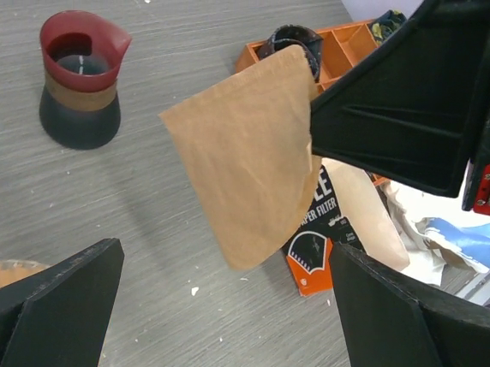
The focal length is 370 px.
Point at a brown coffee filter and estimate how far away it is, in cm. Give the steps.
Location: (238, 126)
Edge pixels: (229, 78), (297, 227)
Size in the image = √((297 - 229)² + (227 - 78)²) = 164 px
Real size ≈ 8.6 cm
Depth = focal length × real size / size in the image = 370 × 8.6 / 164 = 19.4 cm
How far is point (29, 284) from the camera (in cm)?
9.7
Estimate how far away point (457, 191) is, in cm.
13.5
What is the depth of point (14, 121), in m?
0.415
